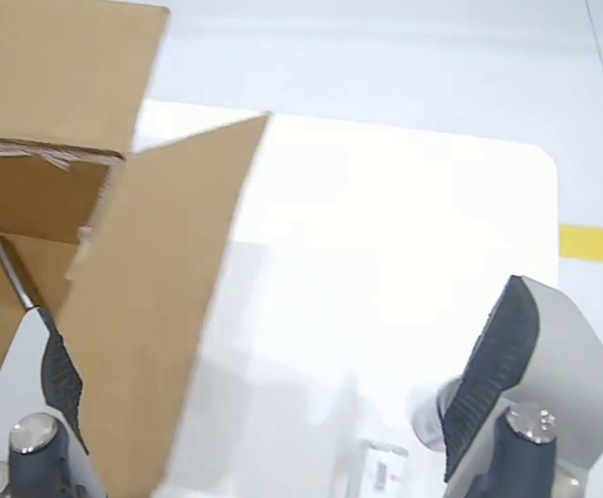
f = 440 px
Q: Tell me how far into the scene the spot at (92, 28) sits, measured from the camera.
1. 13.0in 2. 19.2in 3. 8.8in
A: 1.
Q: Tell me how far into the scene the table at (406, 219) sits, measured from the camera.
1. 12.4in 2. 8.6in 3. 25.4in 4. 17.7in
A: 4.
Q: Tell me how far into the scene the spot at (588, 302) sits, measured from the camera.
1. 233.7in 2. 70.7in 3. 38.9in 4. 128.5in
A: 3.
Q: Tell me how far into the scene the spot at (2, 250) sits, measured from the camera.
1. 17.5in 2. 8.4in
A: 1.
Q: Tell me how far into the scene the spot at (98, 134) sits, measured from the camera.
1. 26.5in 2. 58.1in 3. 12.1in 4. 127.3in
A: 3.
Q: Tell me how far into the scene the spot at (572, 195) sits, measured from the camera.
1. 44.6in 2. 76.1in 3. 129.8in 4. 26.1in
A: 1.
